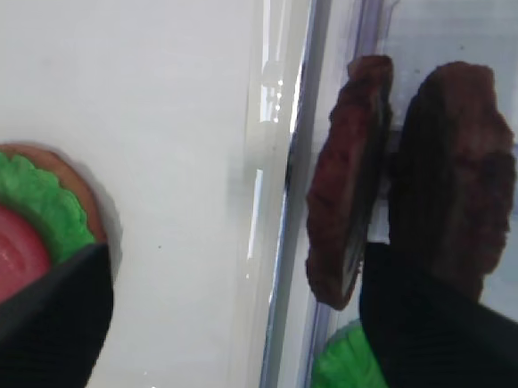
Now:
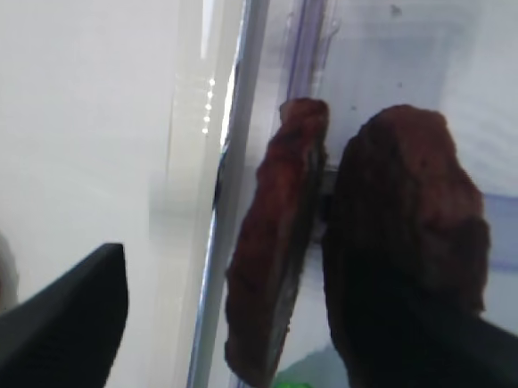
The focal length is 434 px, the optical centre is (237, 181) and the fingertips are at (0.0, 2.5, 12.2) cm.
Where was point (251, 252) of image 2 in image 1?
[327, 177]
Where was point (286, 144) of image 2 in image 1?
[355, 90]
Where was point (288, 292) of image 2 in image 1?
[360, 226]
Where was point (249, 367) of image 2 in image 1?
[328, 277]
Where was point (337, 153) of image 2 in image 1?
[401, 113]
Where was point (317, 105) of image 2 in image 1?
[382, 59]
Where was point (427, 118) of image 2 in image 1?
[475, 71]
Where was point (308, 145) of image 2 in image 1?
[375, 91]
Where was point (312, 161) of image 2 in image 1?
[378, 107]
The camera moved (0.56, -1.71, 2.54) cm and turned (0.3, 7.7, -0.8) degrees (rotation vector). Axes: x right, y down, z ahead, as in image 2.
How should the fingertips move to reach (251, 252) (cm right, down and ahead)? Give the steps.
Match in image 1: (327, 177)
Lens distortion: small
Without the rotation = (327, 177) rotated by (-0.3, -7.7, 0.8) degrees = (267, 180)
Parallax in y = 180 - 252 = -72 px
Pixels from centre = 180 - 181 = -1 px
Depth = (focal length * move down - pixels from centre * move ahead) / parallax = (434 * (-1.71) - (-1) * 2.54) / (-72) = (-742.14 - (-2.54)) / (-72) = -739.6 / (-72) = 10.3 cm
Right of the camera = (x - centre x) * depth / focal length = (251 - 237) * 10.3 / 434 = 0.3 cm
Down from the camera = (y - centre y) * depth / focal length = (252 - 181) * 10.3 / 434 = 1.7 cm
From the fingertips = (right, down, depth) - fingertips = (0.3, 1.7, 10.3) - (0.0, 2.5, 12.2) = (0.3, -0.8, -1.9) cm
Would the fingertips close on that exact spot? maybe
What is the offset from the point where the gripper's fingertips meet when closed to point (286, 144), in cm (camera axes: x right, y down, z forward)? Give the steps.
Match in image 1: (355, 90)
Lens distortion: small
Without the rotation = (355, 90) rotated by (-0.3, -7.7, 0.8) degrees = (295, 96)
Parallax in y = 96 - 144 = -48 px
Pixels from centre = 96 - 181 = -85 px
Depth = (focal length * move down - pixels from centre * move ahead) / parallax = (434 * (-1.71) - (-85) * 2.54) / (-48) = (-742.14 - (-215.9)) / (-48) = -526.24 / (-48) = 11.0 cm
Right of the camera = (x - centre x) * depth / focal length = (286 - 237) * 11.0 / 434 = 1.2 cm
Down from the camera = (y - centre y) * depth / focal length = (144 - 181) * 11.0 / 434 = -0.9 cm
From the fingertips = (right, down, depth) - fingertips = (1.2, -0.9, 11.0) - (0.0, 2.5, 12.2) = (1.2, -3.4, -1.2) cm
Would the fingertips close on that exact spot? no
